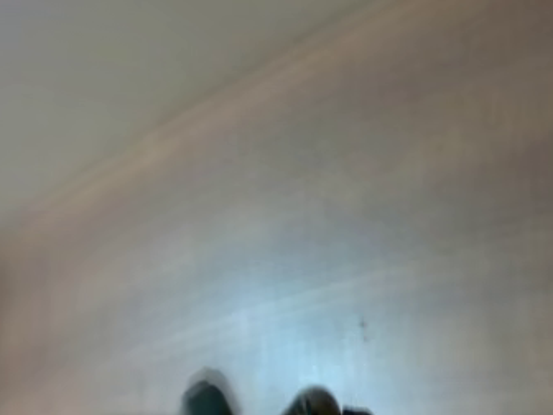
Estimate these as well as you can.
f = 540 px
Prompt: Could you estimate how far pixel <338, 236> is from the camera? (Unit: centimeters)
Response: 43.6 centimeters from the camera.

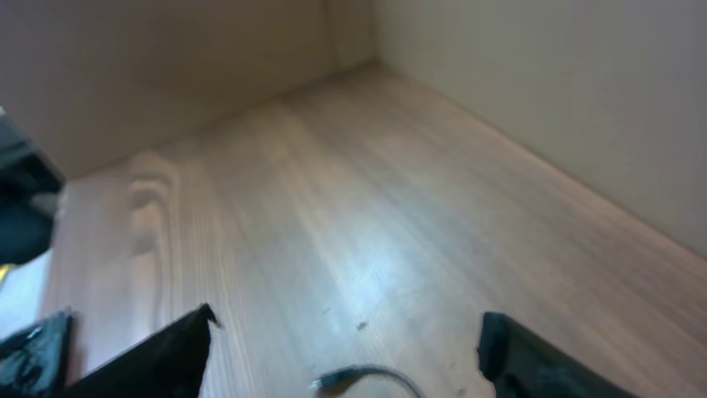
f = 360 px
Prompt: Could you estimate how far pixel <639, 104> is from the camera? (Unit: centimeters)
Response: 40.4 centimeters from the camera.

